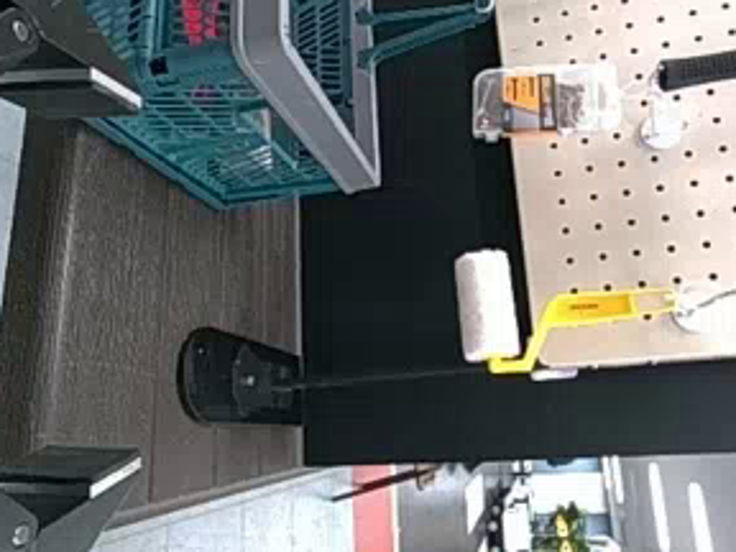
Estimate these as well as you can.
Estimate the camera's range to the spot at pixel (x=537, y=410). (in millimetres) 552 mm
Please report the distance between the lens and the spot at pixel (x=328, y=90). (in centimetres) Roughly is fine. 50 cm
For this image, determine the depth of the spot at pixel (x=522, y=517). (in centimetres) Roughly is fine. 429 cm
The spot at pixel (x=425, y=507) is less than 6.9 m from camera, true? yes
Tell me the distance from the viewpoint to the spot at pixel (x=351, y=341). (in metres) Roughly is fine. 0.64 m
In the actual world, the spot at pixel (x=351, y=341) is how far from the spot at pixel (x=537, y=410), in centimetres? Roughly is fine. 22 cm
